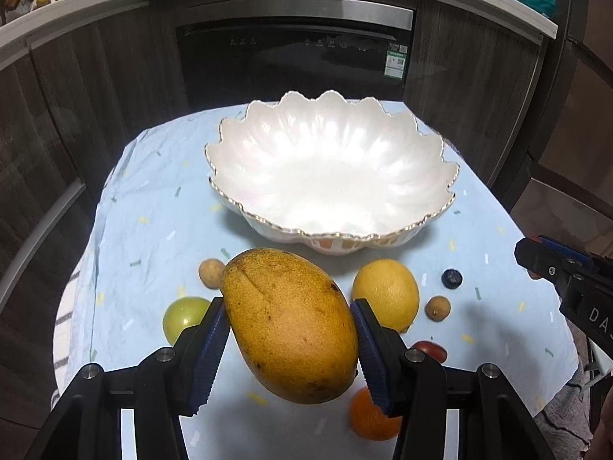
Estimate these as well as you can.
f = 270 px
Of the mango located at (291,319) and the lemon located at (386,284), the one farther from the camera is the lemon.
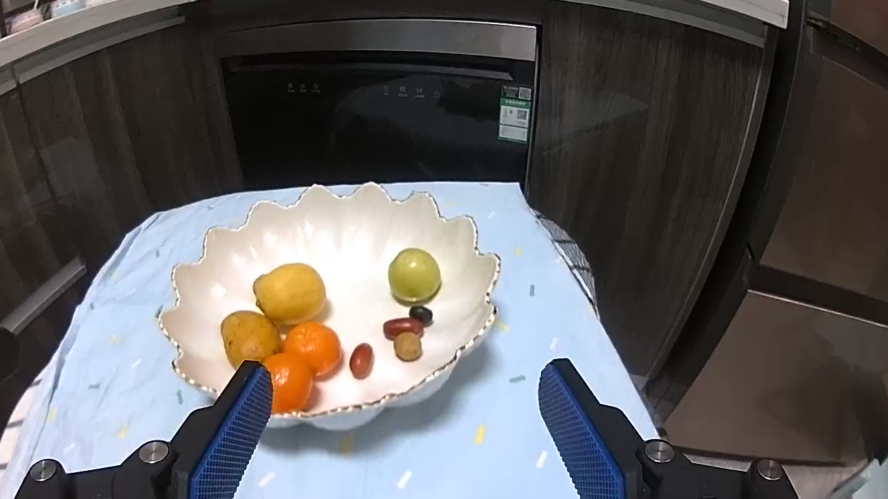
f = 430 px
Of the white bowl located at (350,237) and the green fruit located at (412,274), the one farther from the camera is the white bowl.
